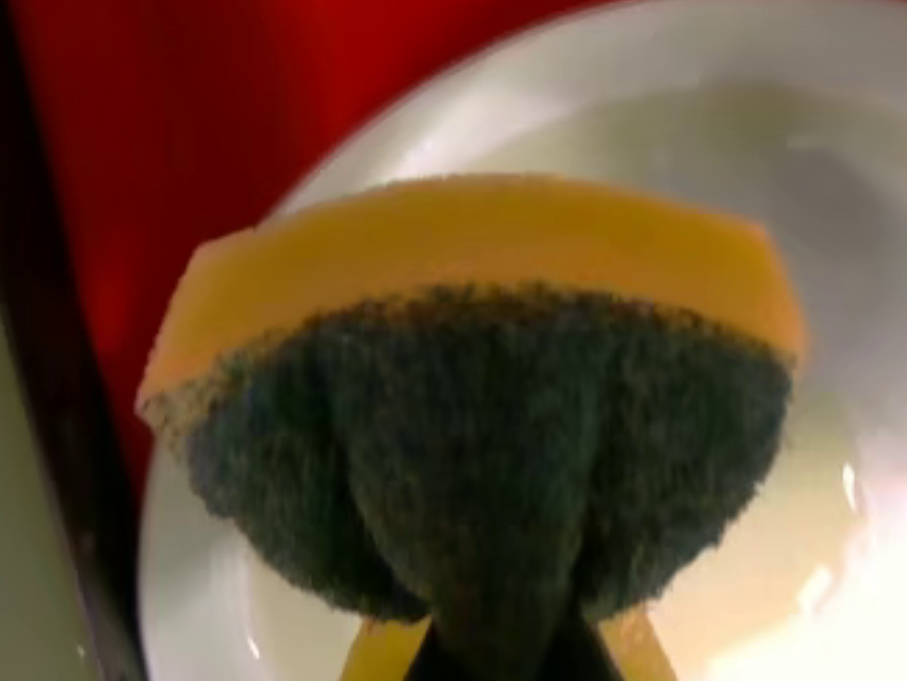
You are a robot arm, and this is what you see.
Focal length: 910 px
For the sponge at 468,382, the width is 2 inches.
